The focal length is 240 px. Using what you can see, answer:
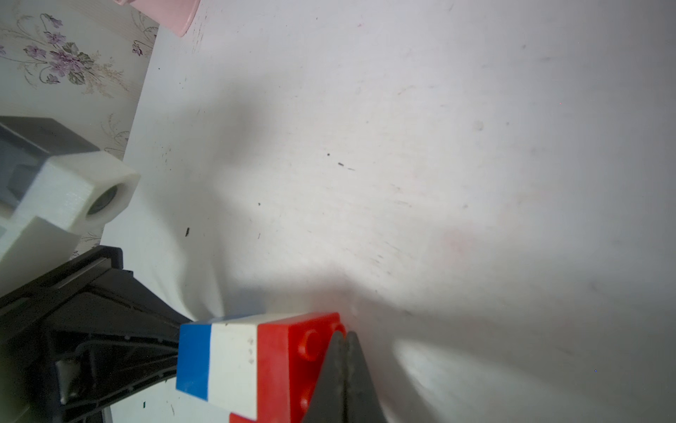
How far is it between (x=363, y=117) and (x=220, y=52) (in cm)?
21.5

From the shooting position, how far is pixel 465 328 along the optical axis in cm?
7.8

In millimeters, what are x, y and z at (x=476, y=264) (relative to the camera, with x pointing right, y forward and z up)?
(45, 78, -16)

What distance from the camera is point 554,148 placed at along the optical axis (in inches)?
2.77

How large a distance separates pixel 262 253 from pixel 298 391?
8.1 centimetres

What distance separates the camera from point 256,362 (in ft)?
0.284

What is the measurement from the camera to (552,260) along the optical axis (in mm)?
67

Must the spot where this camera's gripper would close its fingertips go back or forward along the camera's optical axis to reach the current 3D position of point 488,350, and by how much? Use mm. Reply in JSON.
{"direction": "back", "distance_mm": 21}

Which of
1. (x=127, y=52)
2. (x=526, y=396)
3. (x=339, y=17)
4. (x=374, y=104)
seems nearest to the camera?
(x=526, y=396)

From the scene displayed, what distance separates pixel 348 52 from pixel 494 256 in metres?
0.116

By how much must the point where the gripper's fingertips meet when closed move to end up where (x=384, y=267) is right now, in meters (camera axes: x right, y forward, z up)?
(0.018, 0.001, 0.029)

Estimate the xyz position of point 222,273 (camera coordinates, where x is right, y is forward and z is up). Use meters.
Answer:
(-0.084, 0.171, -0.042)

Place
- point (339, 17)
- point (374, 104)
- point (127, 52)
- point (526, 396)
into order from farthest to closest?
point (127, 52) → point (339, 17) → point (374, 104) → point (526, 396)

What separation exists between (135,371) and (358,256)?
0.155 meters

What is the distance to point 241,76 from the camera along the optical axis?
203 millimetres

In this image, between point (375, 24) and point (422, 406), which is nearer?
point (422, 406)

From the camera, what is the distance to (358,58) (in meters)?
0.123

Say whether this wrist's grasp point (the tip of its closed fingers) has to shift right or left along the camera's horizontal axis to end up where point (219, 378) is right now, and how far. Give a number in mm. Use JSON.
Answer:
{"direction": "left", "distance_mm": 50}

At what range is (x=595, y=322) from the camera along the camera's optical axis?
0.200 ft

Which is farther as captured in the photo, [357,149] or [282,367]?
[357,149]

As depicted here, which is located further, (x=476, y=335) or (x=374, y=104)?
(x=374, y=104)

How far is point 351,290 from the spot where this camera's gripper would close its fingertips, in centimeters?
2.1

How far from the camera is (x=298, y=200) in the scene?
0.436 ft

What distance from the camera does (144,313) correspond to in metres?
0.140

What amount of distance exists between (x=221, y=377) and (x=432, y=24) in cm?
16.3

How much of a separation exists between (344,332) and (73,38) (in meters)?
0.729

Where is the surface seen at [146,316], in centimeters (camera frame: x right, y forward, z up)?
(-11.3, 14.0, -5.8)
